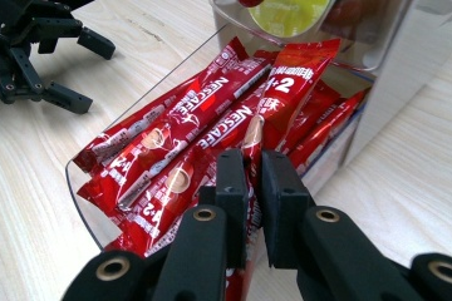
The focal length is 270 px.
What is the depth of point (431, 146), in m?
0.221
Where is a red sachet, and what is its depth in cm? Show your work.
Position in the image: (97, 154)
Endpoints: (80, 167), (240, 44)
Size in the image = √((240 - 80)² + (167 - 44)²) = 202 px
True size ≈ 14.0 cm
Distance = focal length × true size / size in the image = 270 × 14.0 / 202 = 18.7 cm
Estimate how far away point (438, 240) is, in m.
0.179
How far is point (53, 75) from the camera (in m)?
0.349
